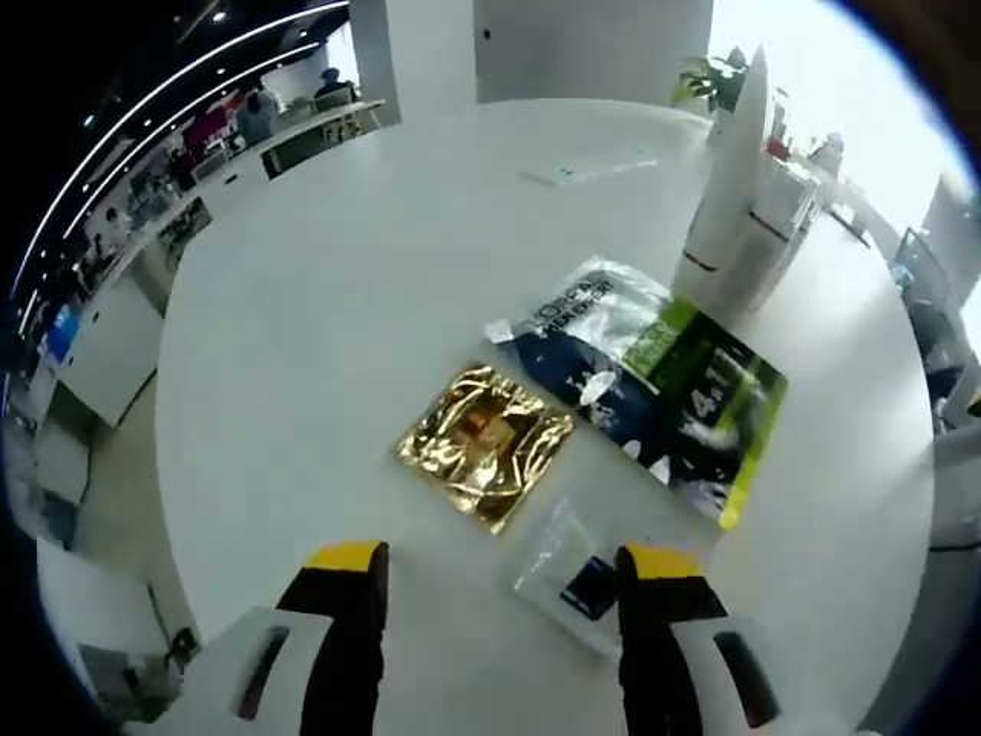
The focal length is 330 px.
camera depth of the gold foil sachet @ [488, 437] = 14.7 centimetres.
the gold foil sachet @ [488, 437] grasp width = 6.2 centimetres.
